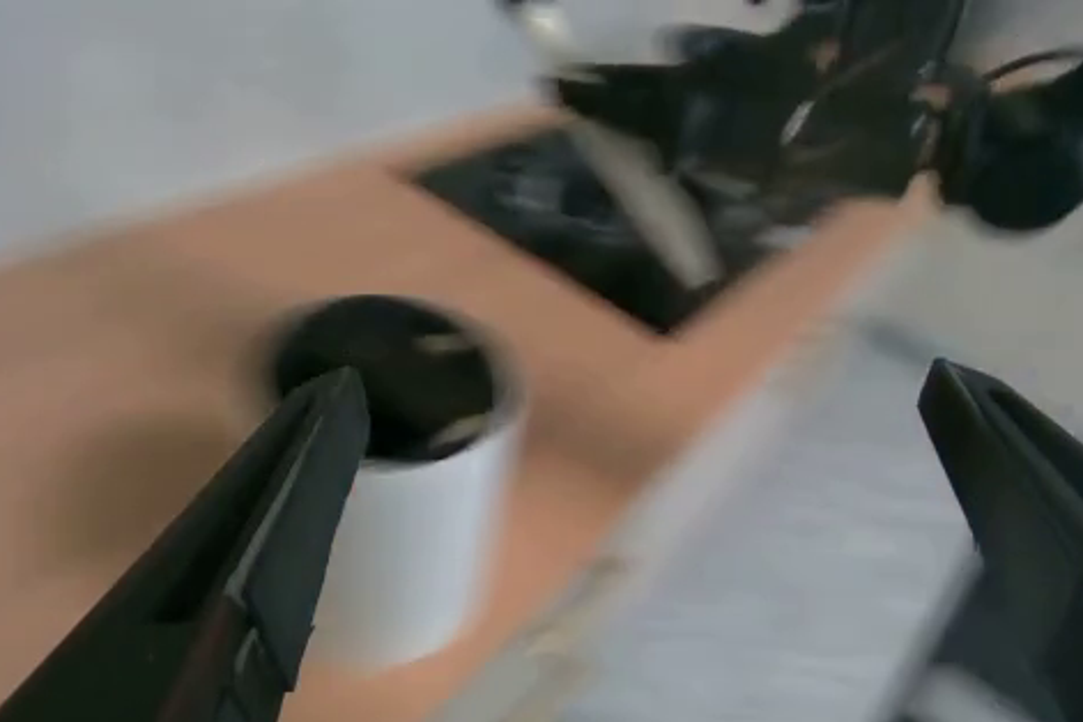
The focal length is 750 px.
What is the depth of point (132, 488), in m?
0.515
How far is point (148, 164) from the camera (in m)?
0.738
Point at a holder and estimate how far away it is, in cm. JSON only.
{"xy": [401, 497], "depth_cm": 36.2}
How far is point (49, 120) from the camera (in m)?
0.636
